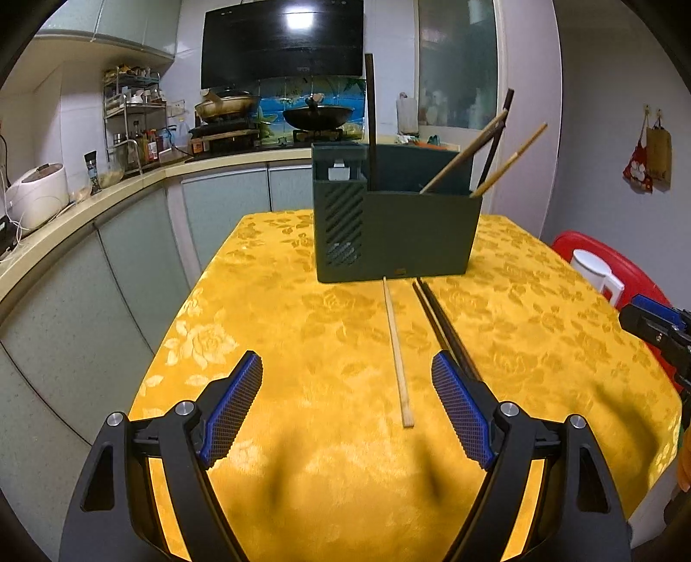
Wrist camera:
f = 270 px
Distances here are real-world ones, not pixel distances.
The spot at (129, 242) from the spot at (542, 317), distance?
about 102.5 cm
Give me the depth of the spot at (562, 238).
about 63.2 cm
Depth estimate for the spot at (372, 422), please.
about 17.7 cm
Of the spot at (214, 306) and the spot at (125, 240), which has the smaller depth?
the spot at (214, 306)
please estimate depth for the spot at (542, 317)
about 27.0 cm
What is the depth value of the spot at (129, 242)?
about 63.6 cm
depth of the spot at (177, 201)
about 88.8 cm
